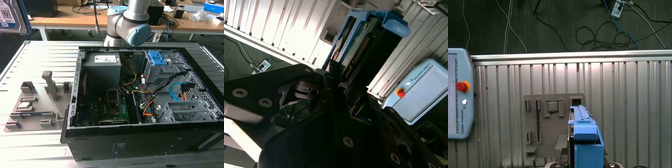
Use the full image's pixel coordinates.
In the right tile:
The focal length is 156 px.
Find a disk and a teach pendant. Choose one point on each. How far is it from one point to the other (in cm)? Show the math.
Disk: at (584, 150), depth ≈ 10.6 cm
Teach pendant: at (458, 93), depth ≈ 49.9 cm
Gap across the image ≈ 38.1 cm
Depth gap = 49.9 − 10.6 = 39.3 cm
Distance = √(gap across the image² + depth gap²) = √(38.1² + 39.3²) = 54.7 cm
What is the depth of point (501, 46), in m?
1.39
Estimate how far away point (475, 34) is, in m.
1.39
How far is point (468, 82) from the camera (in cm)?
49.5
